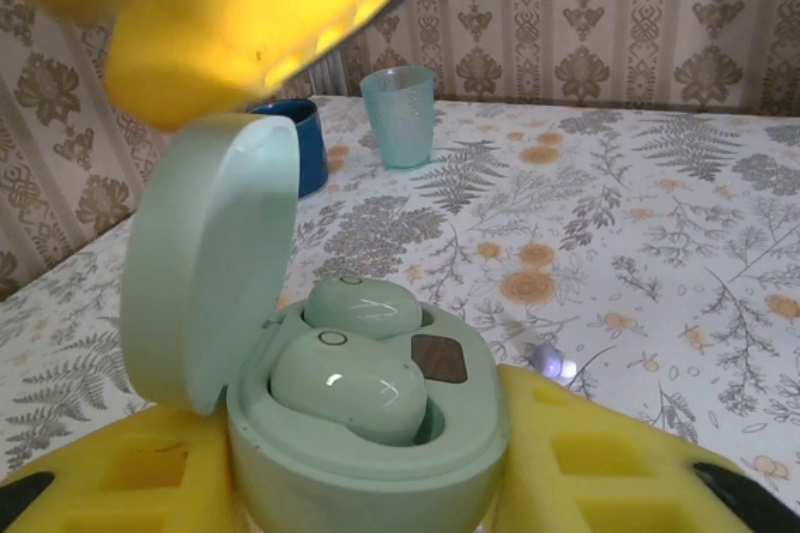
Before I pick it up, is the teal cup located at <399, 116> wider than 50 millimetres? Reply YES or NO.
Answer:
YES
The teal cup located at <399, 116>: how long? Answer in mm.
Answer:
I'd guess 112 millimetres.
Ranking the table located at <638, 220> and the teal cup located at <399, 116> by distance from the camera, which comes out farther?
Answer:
The farther one is the teal cup.
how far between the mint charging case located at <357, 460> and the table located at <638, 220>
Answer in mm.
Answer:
Straight line: 465 millimetres.
